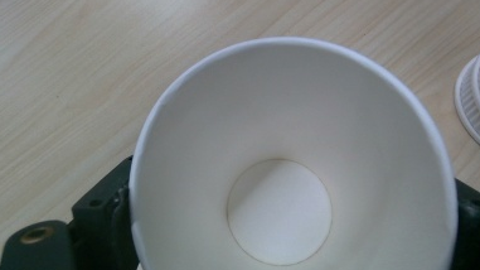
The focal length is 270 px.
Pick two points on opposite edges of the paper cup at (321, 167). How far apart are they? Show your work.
Actual size ≈ 7.6 cm
Edges: (132, 167), (450, 167)
Size in pixels = 450 - 132 = 318 px
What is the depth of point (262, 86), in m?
0.09
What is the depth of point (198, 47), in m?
0.19
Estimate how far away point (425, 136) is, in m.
0.07
